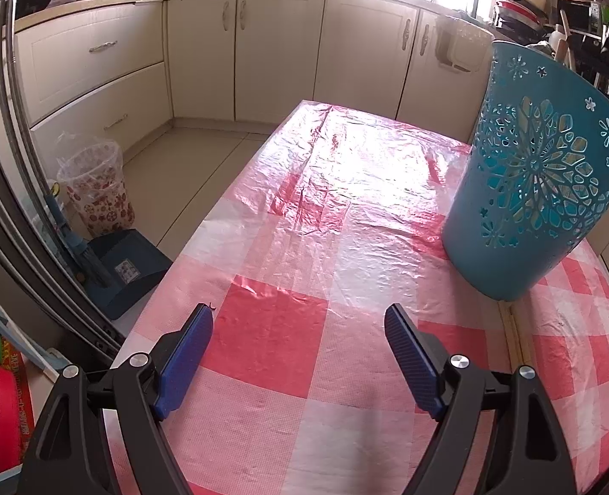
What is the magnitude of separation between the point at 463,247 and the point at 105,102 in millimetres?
1146

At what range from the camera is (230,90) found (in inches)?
40.24

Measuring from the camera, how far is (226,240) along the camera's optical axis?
0.160 metres

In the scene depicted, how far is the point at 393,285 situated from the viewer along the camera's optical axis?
15.6cm

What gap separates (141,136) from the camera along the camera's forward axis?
973 millimetres

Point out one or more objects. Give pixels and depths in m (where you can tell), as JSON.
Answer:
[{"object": "waste bin", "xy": [94, 186], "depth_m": 0.519}, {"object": "red-checked tablecloth", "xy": [308, 225], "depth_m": 0.181}, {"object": "teal perforated basket", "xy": [543, 182]}, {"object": "blue dustpan", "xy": [128, 268], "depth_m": 0.606}]

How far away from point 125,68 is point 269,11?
632mm

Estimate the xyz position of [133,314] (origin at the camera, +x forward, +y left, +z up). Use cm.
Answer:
(53.3, 42.0, -17.1)

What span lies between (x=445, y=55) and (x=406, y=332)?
1.060m

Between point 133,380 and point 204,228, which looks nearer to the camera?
point 133,380

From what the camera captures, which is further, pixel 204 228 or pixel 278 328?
pixel 204 228

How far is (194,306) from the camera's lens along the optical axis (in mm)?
126

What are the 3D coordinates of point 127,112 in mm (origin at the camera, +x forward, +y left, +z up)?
(817, 747, 563)

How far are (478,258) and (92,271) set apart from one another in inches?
22.15

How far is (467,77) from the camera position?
756 mm

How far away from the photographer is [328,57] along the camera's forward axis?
851 millimetres

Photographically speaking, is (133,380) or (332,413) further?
(332,413)

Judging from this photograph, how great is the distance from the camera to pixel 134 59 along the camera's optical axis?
712 millimetres
